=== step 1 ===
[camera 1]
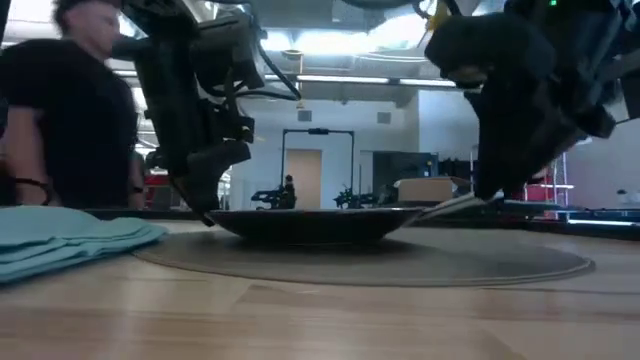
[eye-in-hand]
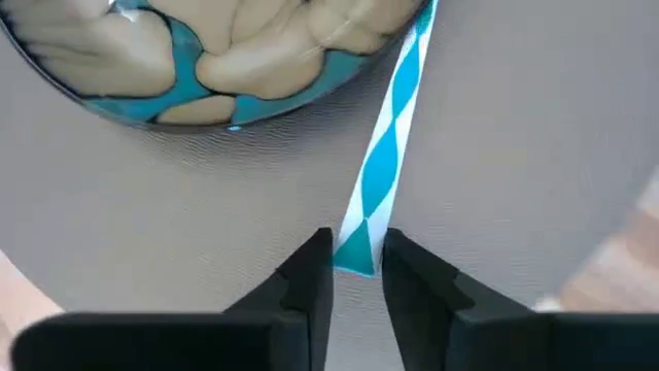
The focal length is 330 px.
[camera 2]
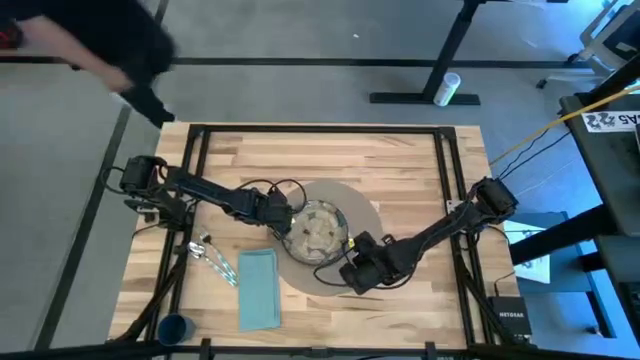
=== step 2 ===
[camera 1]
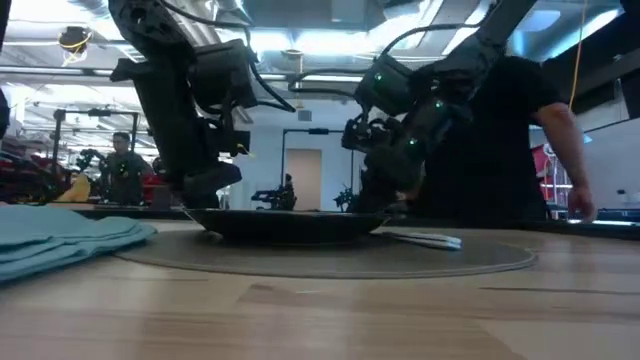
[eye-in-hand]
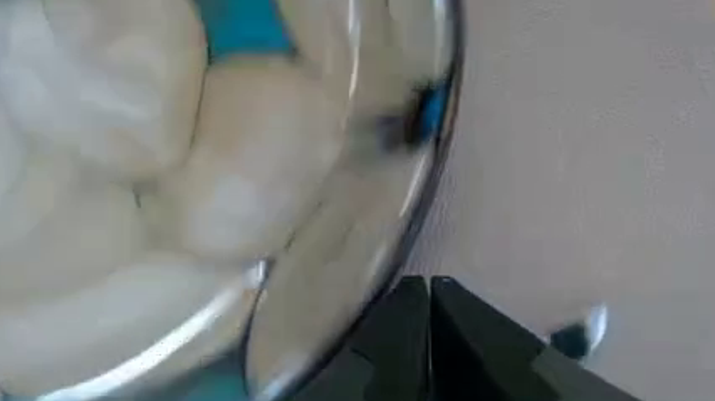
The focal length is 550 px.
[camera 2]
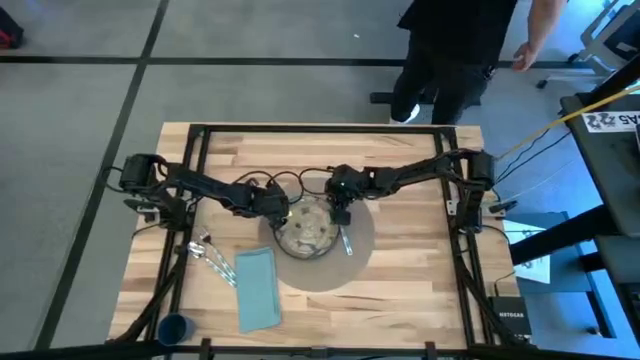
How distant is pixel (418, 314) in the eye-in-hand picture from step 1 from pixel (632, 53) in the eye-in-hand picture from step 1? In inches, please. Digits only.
6.4
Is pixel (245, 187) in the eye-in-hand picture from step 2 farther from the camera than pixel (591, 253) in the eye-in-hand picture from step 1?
no
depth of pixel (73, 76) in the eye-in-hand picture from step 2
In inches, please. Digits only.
5.0
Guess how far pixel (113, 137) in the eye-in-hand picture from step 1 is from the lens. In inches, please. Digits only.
6.6
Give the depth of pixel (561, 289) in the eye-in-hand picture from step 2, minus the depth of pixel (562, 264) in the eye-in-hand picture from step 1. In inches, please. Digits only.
-0.9
